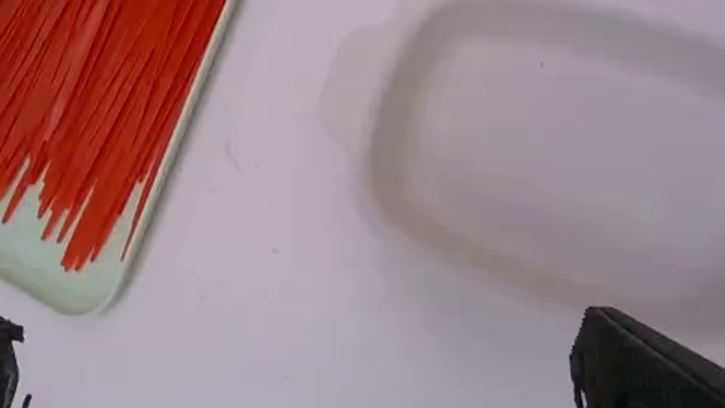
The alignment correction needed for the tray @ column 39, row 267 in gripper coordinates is 6.4 in to the left and 6.6 in down.
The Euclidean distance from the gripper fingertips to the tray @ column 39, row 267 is 12.8 in.
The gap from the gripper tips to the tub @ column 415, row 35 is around 8.6 in.
